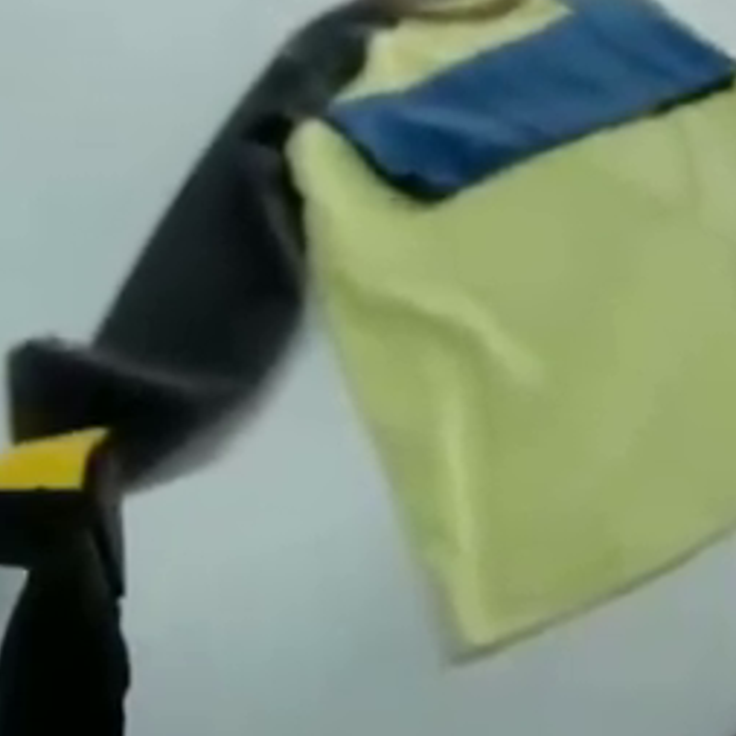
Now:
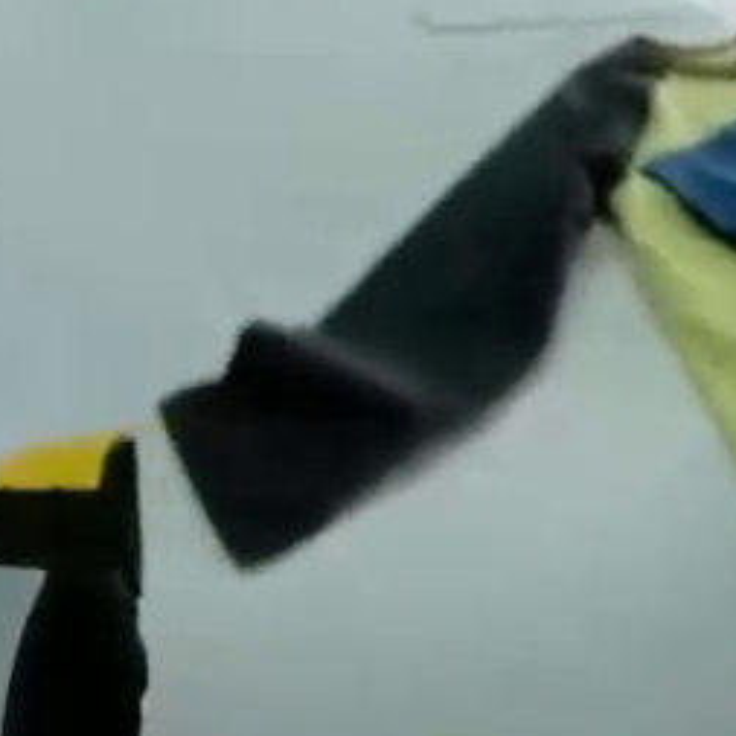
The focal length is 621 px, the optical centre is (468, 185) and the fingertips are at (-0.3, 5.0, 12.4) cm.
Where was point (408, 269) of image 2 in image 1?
[162, 255]
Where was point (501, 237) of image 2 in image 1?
[230, 206]
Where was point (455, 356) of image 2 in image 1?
[218, 329]
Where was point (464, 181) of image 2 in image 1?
[208, 151]
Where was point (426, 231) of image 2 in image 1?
[177, 211]
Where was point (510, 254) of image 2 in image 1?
[241, 223]
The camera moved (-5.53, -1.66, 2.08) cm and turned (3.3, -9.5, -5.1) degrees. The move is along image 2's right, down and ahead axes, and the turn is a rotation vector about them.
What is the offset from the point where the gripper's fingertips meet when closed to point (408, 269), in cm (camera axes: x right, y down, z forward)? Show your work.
In image 1: (162, 255)
Lens distortion: too large to triangulate
Depth by eye ≈ 29.1 cm
Right of the camera = (x - centre x) * depth / focal length = (408 - 468) * 29.1 / 621 = -2.8 cm
Down from the camera = (y - centre y) * depth / focal length = (269 - 185) * 29.1 / 621 = 3.9 cm
From the fingertips = (right, down, depth) - fingertips = (-2.8, 3.9, 29.1) - (-0.3, 5.0, 12.4) = (-2.5, -1.1, 16.7) cm
Is that point where the fingertips would close? no
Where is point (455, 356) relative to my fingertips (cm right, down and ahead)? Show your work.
In image 1: (218, 329)
Lens distortion: too large to triangulate
Depth by eye ≈ 25.5 cm
Right of the camera ≈ -0.6 cm
Down from the camera ≈ 7.2 cm
From the fingertips = (right, down, depth) - fingertips = (-0.6, 7.2, 25.5) - (-0.3, 5.0, 12.4) = (-0.3, 2.2, 13.1) cm
Is that point where the fingertips would close? no
